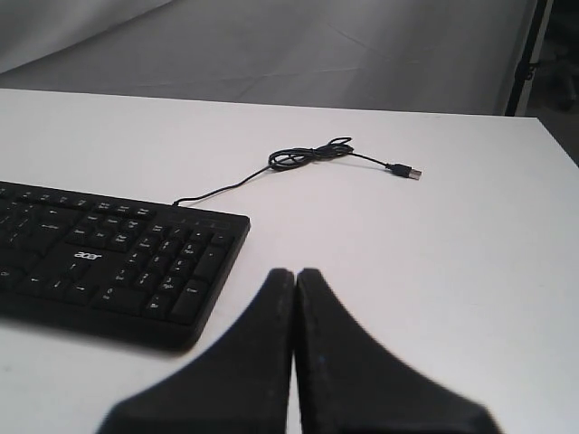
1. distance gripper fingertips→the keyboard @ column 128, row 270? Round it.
Something like 25 centimeters.
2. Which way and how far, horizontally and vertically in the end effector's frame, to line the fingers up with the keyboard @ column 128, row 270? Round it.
It's 12 centimeters left and 10 centimeters down.
